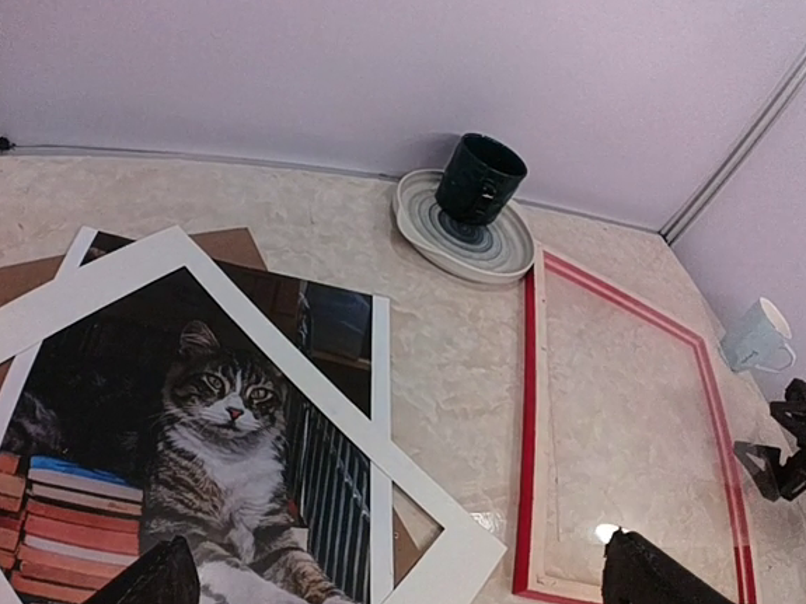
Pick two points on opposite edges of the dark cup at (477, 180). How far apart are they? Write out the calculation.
Actual span ≈ 8.1 cm
Edges: (448, 166), (509, 197)
Span in pixels = √((509 - 448)² + (197 - 166)²) = 68 px
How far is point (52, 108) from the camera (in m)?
0.42
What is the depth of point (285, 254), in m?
0.47
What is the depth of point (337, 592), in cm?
28.8
